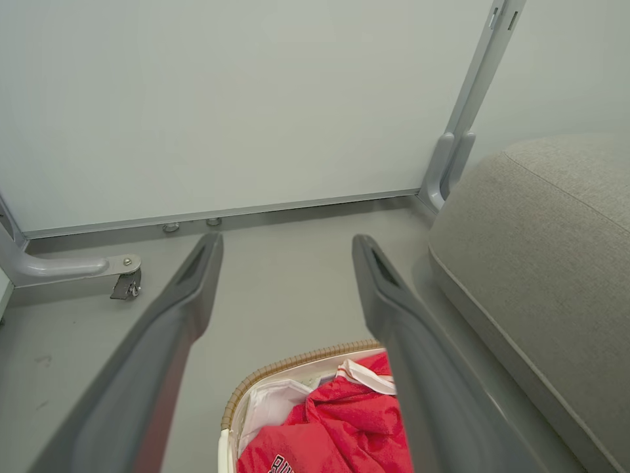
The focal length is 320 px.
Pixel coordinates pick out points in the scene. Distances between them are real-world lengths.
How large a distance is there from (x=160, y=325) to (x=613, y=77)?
1248 millimetres

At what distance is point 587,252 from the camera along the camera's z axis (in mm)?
408

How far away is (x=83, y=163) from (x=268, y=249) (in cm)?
41.5

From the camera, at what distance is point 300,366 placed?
0.400 metres

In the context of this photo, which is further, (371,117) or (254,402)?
(371,117)

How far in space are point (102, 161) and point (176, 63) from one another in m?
0.227

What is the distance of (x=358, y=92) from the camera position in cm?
64.7

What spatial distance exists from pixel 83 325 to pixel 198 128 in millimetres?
420

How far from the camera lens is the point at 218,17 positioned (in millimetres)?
469

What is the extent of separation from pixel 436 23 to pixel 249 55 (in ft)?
1.210

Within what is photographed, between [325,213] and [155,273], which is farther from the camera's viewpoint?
[325,213]

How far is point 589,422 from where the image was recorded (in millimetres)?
420

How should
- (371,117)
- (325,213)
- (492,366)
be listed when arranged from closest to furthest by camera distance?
(492,366) → (371,117) → (325,213)

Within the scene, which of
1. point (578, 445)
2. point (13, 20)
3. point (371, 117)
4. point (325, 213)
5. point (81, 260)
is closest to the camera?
point (13, 20)

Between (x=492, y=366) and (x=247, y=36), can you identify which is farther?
(x=492, y=366)

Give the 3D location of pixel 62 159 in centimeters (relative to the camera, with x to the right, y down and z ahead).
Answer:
(-44.8, -13.7, 50.8)

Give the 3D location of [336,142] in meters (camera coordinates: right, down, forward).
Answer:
(0.047, -0.207, 0.706)

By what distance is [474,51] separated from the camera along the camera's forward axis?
26.99 inches

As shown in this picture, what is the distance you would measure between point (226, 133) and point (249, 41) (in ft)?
0.540

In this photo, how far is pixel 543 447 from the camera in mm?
508

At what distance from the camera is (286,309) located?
24.84 inches

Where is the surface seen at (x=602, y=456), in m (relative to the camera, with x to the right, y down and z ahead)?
(0.357, 0.274, 0.417)

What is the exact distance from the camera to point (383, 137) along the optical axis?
744 millimetres
